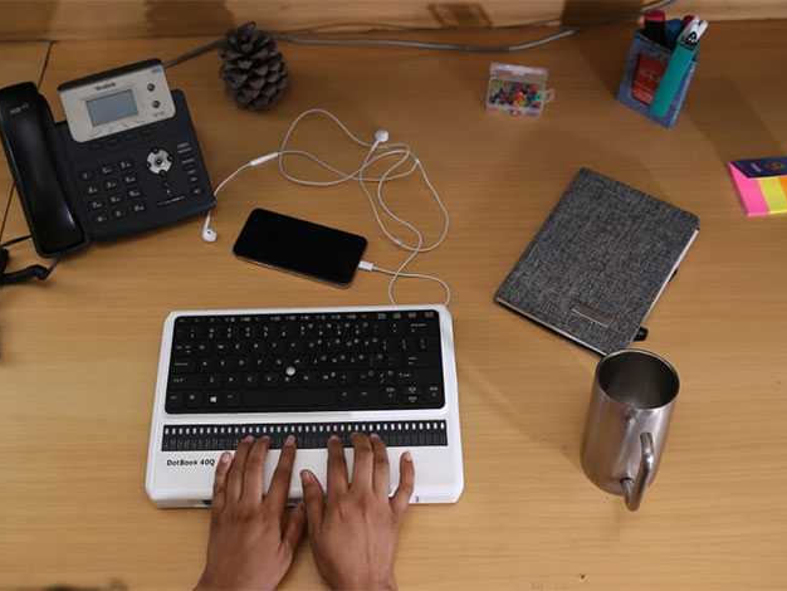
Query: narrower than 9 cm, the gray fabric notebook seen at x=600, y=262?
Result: No
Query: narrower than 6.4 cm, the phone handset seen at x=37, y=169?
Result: Yes
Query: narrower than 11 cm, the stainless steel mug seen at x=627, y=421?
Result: Yes
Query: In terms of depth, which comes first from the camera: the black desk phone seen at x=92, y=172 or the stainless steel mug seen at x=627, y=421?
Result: The stainless steel mug
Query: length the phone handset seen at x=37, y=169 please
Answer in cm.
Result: 17.5 cm
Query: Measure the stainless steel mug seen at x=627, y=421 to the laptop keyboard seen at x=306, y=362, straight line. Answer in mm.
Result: 314 mm
